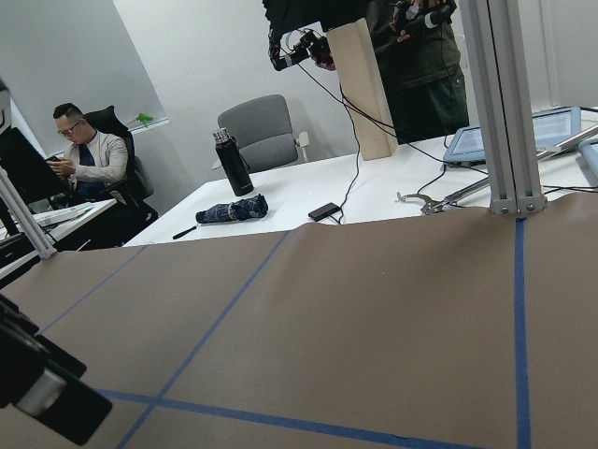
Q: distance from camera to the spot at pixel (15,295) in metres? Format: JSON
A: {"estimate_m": 1.045}
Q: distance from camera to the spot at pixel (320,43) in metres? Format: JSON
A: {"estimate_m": 1.288}
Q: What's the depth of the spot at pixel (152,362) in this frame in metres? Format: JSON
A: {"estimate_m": 0.599}
